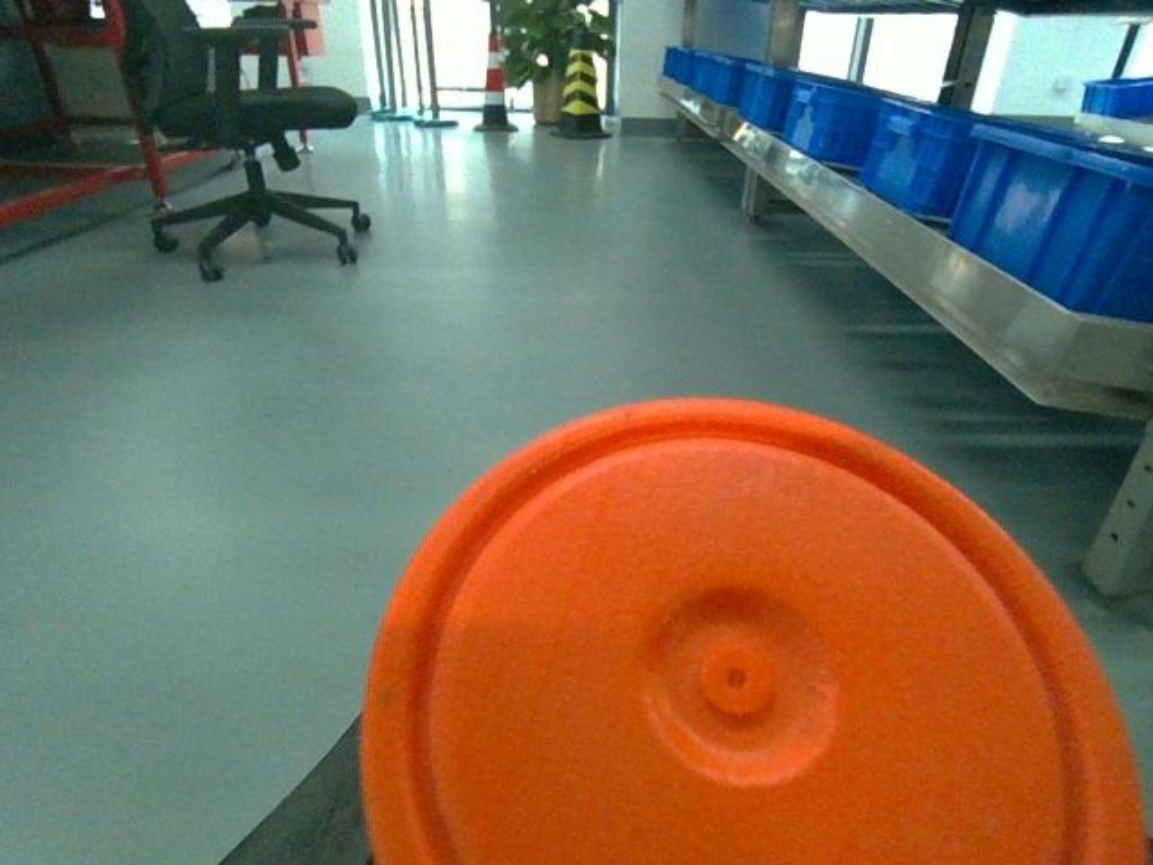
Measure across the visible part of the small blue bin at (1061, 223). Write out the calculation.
Physical size ≈ 16.6 cm
Opposite edges: (1046, 295), (1077, 149)
Size in the image = √((1077 − 1046)² + (295 − 149)²) = 149 px
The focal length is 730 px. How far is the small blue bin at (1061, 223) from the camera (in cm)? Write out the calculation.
Depth = focal length × physical size ÷ size in the image = 730 × 16.6 ÷ 149 = 81.3 cm
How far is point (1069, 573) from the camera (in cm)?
99.2
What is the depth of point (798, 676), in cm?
7.7
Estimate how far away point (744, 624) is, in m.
0.079
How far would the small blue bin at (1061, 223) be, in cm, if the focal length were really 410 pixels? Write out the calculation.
Depth = focal length × physical size ÷ size in the image = 410 × 16.6 ÷ 149 = 45.7 cm
